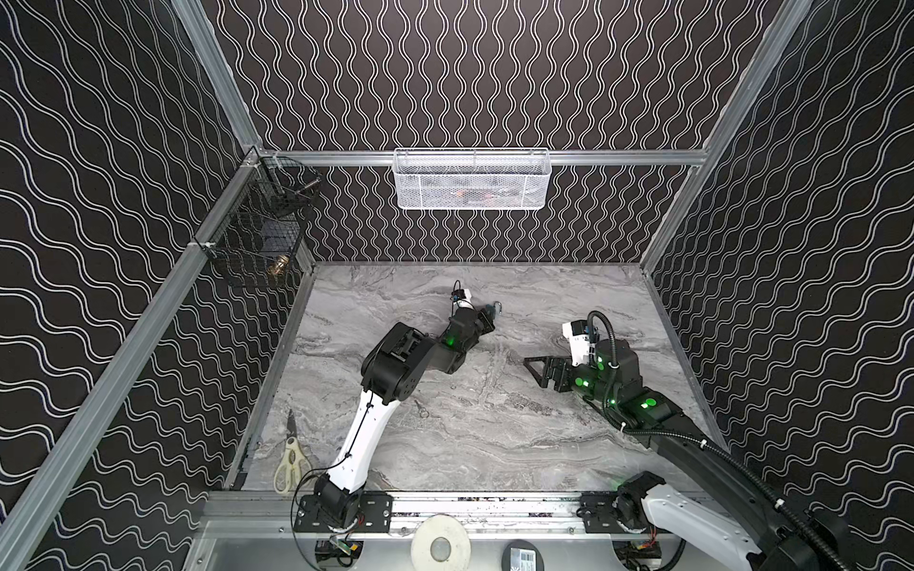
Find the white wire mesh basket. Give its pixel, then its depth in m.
(445, 181), 0.616 m
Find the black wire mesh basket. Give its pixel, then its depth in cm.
(255, 241), 95.6 cm
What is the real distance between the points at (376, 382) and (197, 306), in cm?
43.4
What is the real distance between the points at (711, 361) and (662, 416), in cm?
51.2
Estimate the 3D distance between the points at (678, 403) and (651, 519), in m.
0.383
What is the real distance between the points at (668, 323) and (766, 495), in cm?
77.6
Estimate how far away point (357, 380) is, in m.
0.959
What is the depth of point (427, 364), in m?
0.663
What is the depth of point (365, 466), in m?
0.671
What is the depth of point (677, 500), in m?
0.605
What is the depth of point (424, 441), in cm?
85.9
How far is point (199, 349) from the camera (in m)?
0.749
